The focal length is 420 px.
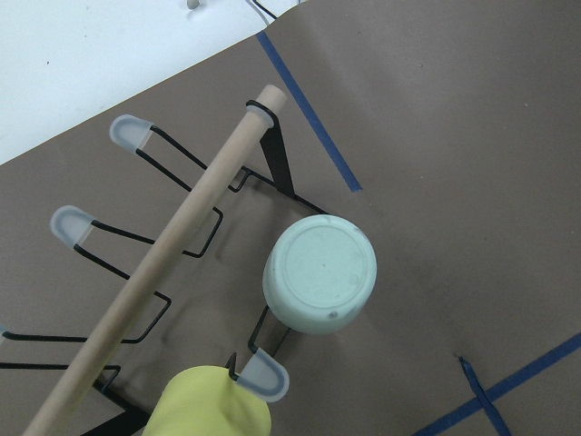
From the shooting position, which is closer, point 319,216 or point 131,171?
point 319,216

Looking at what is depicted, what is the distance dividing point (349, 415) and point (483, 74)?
0.344 meters

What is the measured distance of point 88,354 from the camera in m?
0.200

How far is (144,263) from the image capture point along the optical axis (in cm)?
20.7

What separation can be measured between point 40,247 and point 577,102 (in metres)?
0.531

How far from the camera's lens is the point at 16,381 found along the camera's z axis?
369mm

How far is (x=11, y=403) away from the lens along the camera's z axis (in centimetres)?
36.6

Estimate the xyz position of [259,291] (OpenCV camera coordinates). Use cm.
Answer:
(-2.8, 6.3, 37.7)

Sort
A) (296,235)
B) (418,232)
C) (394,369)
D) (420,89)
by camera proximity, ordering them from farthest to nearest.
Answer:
(420,89), (418,232), (394,369), (296,235)

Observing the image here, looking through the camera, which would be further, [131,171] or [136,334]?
[131,171]

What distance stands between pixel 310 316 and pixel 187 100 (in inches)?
11.34

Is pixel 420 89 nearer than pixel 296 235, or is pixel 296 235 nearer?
pixel 296 235

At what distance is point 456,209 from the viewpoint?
0.388m

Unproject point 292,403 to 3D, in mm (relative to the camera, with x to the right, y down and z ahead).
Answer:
(2, 156, 359)

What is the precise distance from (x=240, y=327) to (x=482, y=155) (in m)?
0.275

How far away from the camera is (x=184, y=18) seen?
1.826ft

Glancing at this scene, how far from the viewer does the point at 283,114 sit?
1.364 ft

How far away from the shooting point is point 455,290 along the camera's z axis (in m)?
0.373

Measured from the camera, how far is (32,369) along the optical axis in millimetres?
370

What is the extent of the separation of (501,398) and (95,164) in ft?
1.390

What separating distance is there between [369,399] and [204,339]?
0.494ft

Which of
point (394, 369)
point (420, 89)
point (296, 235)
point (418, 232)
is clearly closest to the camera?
point (296, 235)

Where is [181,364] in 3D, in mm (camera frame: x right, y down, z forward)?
(-95, 125, 366)
